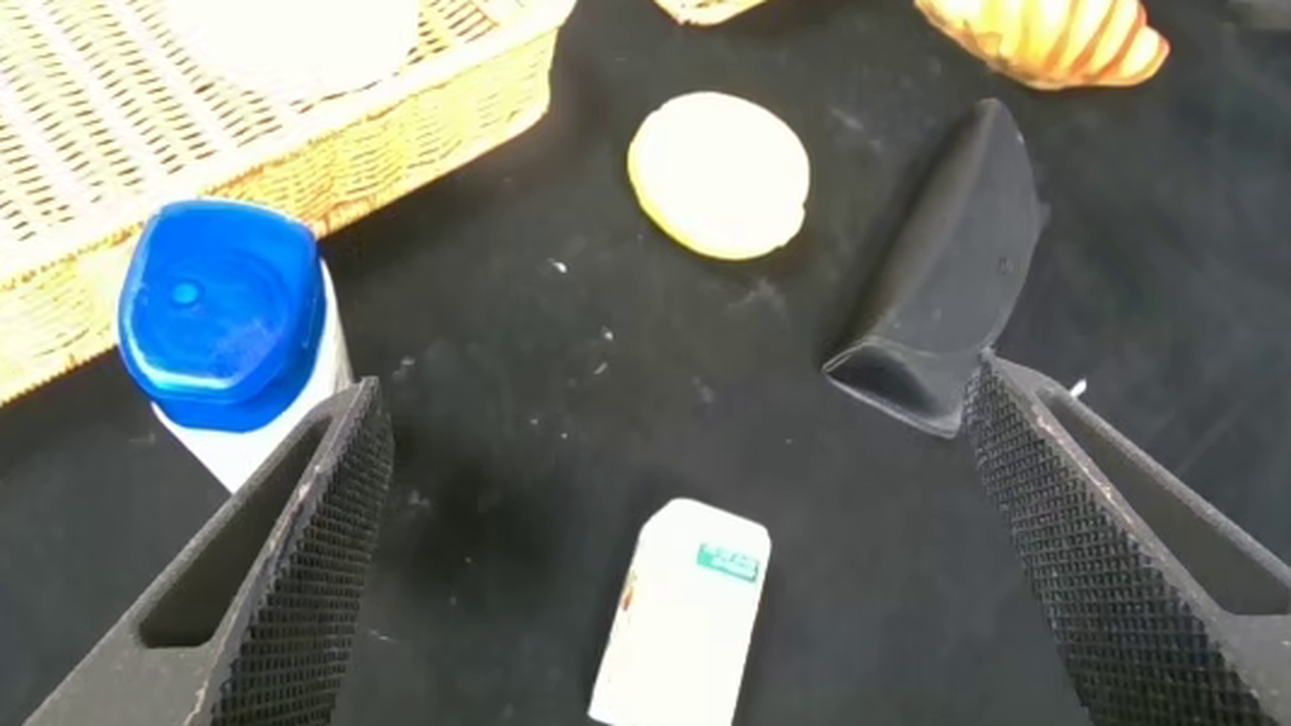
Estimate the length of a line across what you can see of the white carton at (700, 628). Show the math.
Real span ≈ 4.6 cm
Endpoints: (621, 605), (748, 642)
Apparent span = √((748 - 621)² + (642 - 605)²) = 132 px
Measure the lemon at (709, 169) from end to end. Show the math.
Real span ≈ 8.1 cm
Endpoints: (637, 133), (803, 216)
Apparent span = √((803 - 637)² + (216 - 133)²) = 186 px
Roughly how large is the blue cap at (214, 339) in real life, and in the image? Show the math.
Real span ≈ 4.4 cm
Endpoints: (193, 425), (248, 205)
Apparent span = √((248 - 193)² + (425 - 205)²) = 227 px
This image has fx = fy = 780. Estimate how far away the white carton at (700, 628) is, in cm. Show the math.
Distance from the camera = focal length · real span / apparent span = 780 · 4.6 / 132 = 27.2 cm
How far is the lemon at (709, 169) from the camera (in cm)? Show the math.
Distance from the camera = focal length · real span / apparent span = 780 · 8.1 / 186 = 34.0 cm
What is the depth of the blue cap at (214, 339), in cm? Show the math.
Distance from the camera = focal length · real span / apparent span = 780 · 4.4 / 227 = 15.1 cm
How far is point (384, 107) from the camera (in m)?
0.280
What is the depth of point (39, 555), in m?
0.265
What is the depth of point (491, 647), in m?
0.286
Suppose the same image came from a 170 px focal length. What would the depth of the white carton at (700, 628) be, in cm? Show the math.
Distance from the camera = focal length · real span / apparent span = 170 · 4.6 / 132 = 5.9 cm
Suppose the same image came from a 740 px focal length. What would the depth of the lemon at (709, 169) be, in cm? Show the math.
Distance from the camera = focal length · real span / apparent span = 740 · 8.1 / 186 = 32.2 cm
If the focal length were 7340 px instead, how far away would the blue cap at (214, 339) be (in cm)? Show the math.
Distance from the camera = focal length · real span / apparent span = 7340 · 4.4 / 227 = 142.3 cm
